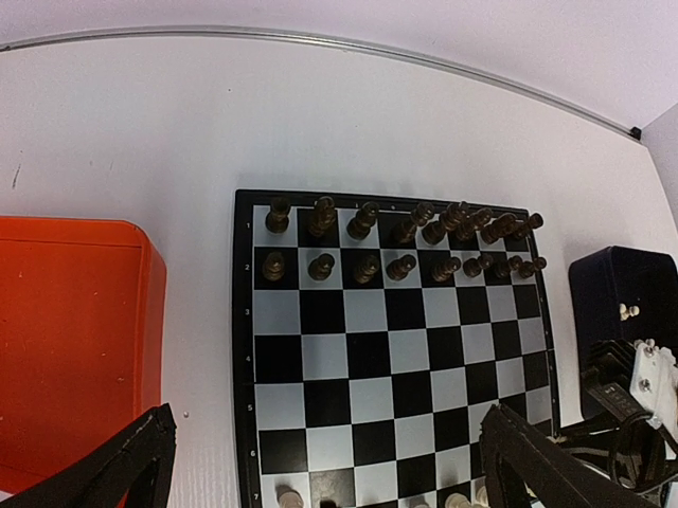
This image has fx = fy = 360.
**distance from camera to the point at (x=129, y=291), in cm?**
23.4 centimetres

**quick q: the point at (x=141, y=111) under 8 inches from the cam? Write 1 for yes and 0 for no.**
0

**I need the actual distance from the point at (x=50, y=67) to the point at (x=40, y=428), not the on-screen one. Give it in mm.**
365 millimetres

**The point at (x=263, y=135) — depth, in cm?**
30.7 centimetres

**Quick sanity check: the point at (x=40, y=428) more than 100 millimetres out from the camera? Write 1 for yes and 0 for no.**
1

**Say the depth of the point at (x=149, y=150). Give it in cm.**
27.8 centimetres

